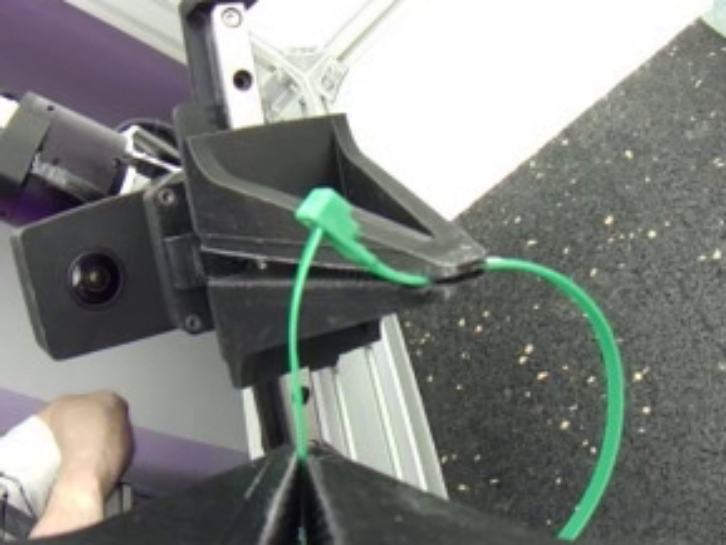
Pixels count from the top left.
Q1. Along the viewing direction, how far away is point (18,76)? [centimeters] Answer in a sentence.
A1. I'd say 196.4 cm.

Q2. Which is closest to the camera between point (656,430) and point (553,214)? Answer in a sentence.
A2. Point (656,430) is closer to the camera.

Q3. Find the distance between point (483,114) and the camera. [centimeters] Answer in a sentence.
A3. It's roughly 51.6 cm from the lens.

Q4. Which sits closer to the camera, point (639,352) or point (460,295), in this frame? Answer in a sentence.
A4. The nearer one is point (639,352).

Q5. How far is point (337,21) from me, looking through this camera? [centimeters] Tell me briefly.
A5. About 72.6 cm.

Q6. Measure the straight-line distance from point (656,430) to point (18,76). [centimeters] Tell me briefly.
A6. Around 247.9 cm.

